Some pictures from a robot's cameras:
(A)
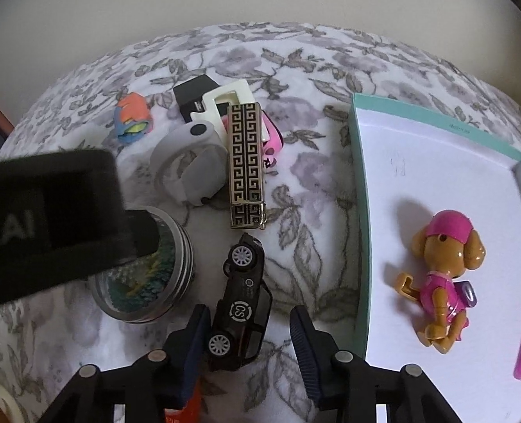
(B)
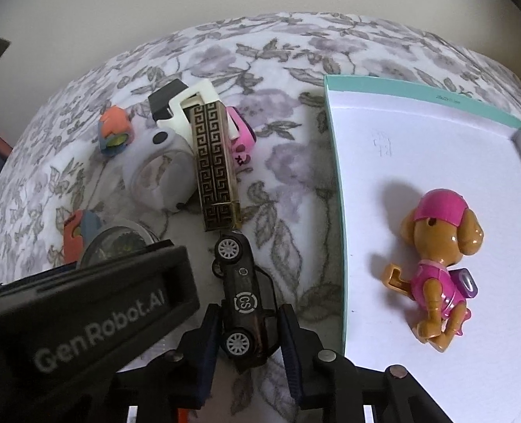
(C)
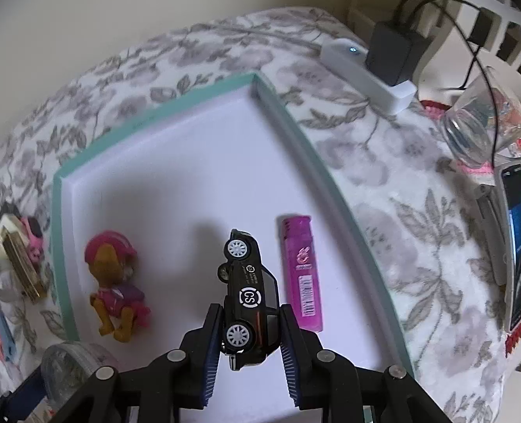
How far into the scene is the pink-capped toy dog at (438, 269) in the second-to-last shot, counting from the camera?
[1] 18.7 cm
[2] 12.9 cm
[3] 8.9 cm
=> 3
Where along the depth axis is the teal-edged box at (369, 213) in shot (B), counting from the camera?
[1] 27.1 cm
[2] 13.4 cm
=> 2
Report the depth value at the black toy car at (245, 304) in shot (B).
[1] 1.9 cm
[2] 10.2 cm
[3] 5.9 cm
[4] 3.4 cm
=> 2
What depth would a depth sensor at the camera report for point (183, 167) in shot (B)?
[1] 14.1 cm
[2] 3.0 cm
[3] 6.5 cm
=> 1
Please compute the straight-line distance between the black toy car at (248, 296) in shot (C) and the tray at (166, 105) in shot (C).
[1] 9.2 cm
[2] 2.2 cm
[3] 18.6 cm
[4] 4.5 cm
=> 3
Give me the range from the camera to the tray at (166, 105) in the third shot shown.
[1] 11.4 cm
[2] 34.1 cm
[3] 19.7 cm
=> 3
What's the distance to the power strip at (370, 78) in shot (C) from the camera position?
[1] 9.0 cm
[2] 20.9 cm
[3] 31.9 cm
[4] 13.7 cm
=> 2
